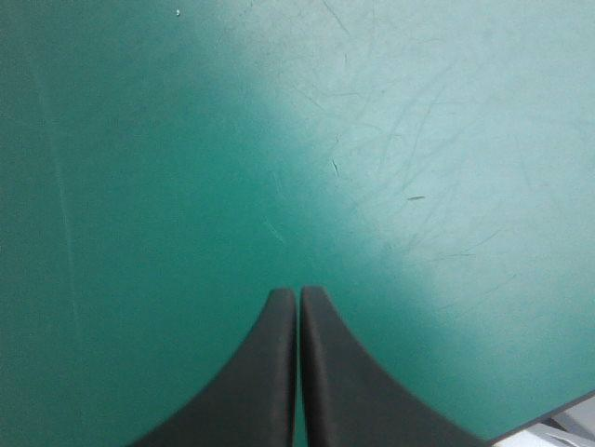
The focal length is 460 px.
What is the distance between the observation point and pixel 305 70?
298 mm

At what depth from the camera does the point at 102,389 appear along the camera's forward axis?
0.294m

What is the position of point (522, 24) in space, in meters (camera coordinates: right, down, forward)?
(0.134, -0.103, 0.272)

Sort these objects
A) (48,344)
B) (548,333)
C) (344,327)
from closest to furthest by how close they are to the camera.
(344,327) → (548,333) → (48,344)

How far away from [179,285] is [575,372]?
0.227 m

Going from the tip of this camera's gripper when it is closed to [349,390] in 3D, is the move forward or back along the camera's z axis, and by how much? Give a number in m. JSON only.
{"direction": "back", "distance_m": 0.048}

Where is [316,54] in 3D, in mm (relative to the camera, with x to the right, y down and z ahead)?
(15, -95, 298)

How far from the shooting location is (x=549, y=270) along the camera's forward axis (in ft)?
0.814

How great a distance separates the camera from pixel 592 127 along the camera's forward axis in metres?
0.255

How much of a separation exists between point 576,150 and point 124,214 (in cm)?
27.8

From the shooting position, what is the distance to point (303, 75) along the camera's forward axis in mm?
298

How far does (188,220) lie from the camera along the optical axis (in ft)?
0.983

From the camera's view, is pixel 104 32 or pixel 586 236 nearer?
pixel 586 236

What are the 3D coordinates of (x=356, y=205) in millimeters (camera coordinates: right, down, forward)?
(38, 3, 277)

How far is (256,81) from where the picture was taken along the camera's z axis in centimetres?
30.5

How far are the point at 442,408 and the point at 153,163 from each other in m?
0.231

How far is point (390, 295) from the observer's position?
0.264 m

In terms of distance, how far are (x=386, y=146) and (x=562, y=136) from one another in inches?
3.76

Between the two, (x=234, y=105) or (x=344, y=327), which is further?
(x=234, y=105)

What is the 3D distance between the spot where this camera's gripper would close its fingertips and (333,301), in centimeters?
15.4

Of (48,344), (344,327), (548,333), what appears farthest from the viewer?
(48,344)

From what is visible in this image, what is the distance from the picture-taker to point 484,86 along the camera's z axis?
0.271 meters

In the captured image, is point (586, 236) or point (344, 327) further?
point (586, 236)

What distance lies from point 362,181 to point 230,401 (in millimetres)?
219

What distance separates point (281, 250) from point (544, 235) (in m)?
0.147

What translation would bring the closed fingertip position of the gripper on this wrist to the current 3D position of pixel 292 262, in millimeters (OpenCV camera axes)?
(-3, 6, 160)

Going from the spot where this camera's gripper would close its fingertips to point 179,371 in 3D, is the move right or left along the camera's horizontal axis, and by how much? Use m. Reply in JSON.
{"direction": "left", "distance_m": 0.072}
